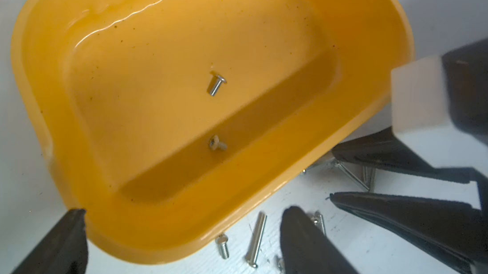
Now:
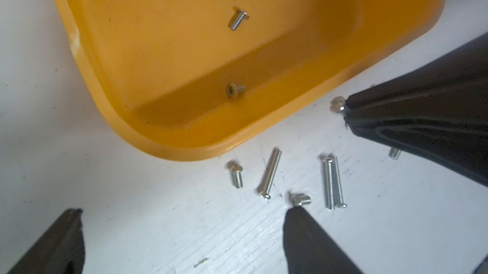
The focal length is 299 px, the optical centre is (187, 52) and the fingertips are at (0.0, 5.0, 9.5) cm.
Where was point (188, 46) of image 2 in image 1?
[169, 117]
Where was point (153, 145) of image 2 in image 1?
[128, 251]
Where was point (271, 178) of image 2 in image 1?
[257, 244]
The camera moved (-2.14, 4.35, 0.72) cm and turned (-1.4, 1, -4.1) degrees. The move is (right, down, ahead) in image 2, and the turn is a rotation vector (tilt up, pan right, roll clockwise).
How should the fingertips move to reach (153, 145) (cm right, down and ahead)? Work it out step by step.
In image 1: (128, 251)
Lens distortion: small
Without the rotation = (128, 251) rotated by (1.4, -1, 4.1) degrees = (110, 237)
Parallax in y = 237 - 145 = 92 px
Pixels from centre = 237 - 52 = 185 px
Depth = (focal length * move down - pixels from centre * move ahead) / parallax = (299 * 4.35 - 185 * 0.72) / 92 = (1300.65 - 133.2) / 92 = 1167.45 / 92 = 12.7 cm
Right of the camera: about -1.4 cm
Down from the camera: about 3.7 cm
From the fingertips = (right, down, depth) - fingertips = (-1.4, 3.7, 12.7) - (0.0, 5.0, 9.5) = (-1.4, -1.3, 3.2) cm
Between the fingers? no
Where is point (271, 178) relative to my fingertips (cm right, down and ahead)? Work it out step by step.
In image 1: (257, 244)
Lens distortion: small
Without the rotation = (257, 244) rotated by (1.4, -1, 4.1) degrees = (237, 237)
Parallax in y = 237 - 178 = 59 px
Pixels from centre = 237 - 52 = 185 px
Depth = (focal length * move down - pixels from centre * move ahead) / parallax = (299 * 4.35 - 185 * 0.72) / 59 = (1300.65 - 133.2) / 59 = 1167.45 / 59 = 19.8 cm
Right of the camera: about 5.5 cm
Down from the camera: about 7.8 cm
From the fingertips = (right, down, depth) - fingertips = (5.5, 7.8, 19.8) - (0.0, 5.0, 9.5) = (5.5, 2.8, 10.3) cm
Between the fingers? no
